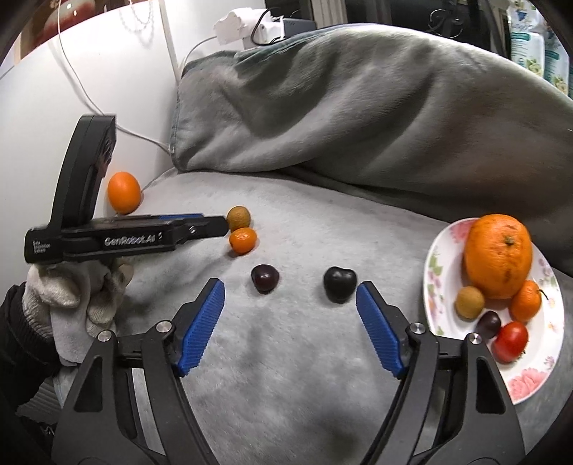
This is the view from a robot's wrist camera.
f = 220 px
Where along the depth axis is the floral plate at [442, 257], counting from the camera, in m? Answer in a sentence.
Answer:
Seen from the camera, the floral plate at [442, 257] lies at a depth of 0.151 metres.
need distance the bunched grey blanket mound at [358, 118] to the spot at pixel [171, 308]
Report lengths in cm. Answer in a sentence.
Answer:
A straight line from the bunched grey blanket mound at [358, 118] to the spot at pixel [171, 308] would be 25.8 centimetres long.
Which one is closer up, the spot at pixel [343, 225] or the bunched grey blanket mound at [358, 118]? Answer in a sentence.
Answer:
Checking the spot at pixel [343, 225] against the bunched grey blanket mound at [358, 118], the one with less depth is the bunched grey blanket mound at [358, 118].
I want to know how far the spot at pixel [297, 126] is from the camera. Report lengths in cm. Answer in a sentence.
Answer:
Along the camera's viewing axis, the spot at pixel [297, 126] is 25.0 centimetres out.
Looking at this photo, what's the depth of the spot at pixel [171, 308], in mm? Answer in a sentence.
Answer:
Along the camera's viewing axis, the spot at pixel [171, 308] is 178 millimetres out.
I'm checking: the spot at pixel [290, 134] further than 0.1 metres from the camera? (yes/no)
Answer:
Yes.
